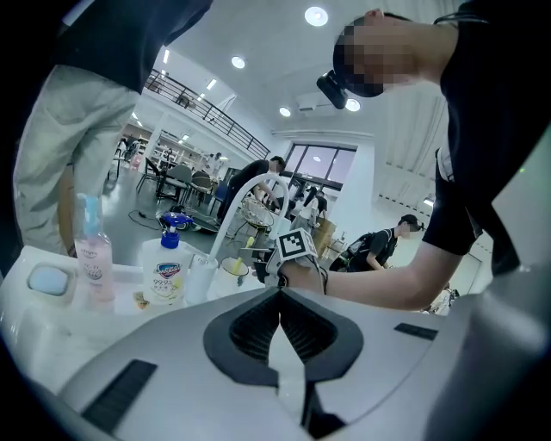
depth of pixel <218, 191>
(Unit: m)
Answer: Close to 2.542 m.
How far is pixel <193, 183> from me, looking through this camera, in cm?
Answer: Roughly 240.6 cm.
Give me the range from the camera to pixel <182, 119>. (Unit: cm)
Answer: Roughly 346.3 cm.
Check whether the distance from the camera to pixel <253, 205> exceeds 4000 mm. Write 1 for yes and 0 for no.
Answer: 0
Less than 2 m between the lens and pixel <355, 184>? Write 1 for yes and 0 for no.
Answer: 0
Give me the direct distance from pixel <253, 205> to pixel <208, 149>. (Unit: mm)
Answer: 4721 mm
